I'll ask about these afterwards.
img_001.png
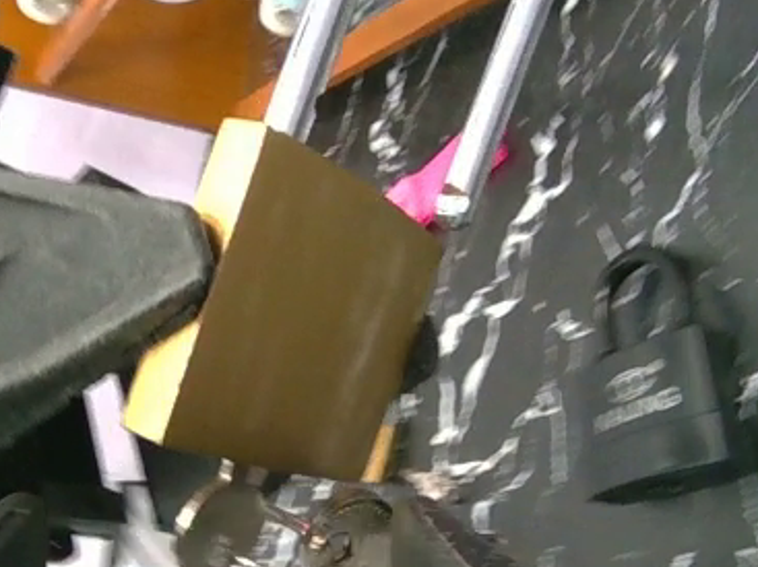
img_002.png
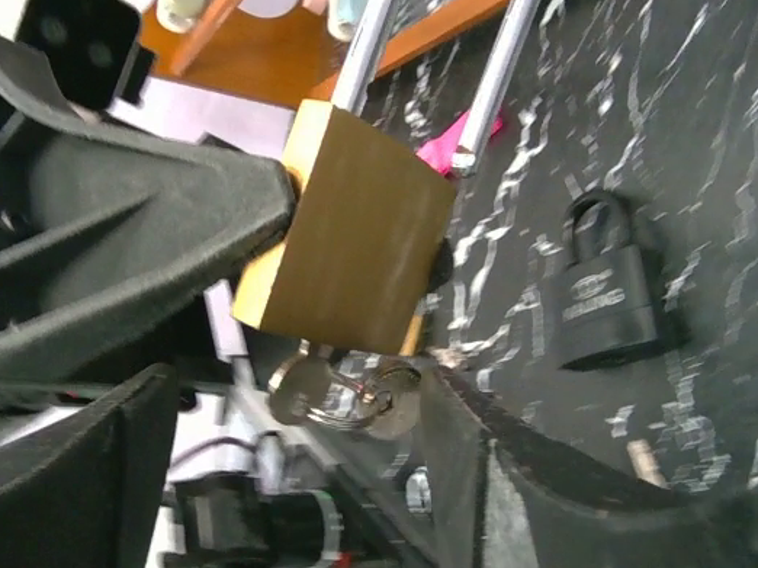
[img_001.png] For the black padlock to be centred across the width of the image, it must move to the left.
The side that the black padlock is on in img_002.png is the right.
